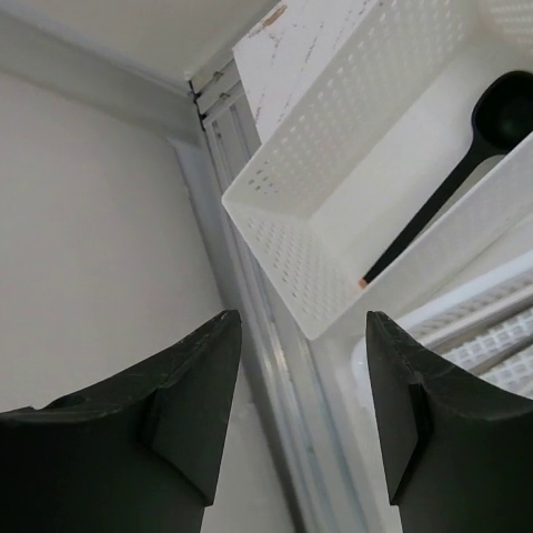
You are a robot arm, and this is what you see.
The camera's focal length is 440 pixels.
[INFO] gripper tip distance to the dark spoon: 21 centimetres
